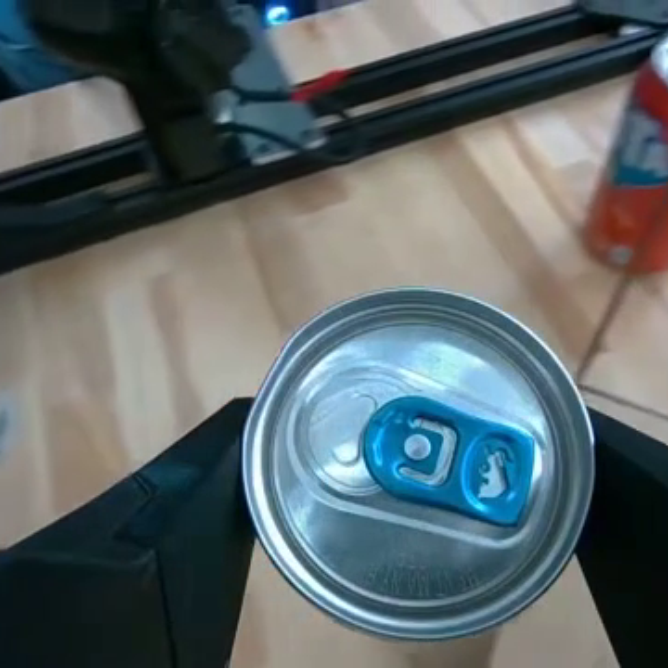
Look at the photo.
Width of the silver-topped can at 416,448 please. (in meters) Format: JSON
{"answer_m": 0.050}

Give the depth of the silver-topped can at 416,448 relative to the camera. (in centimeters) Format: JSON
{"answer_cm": 8.8}

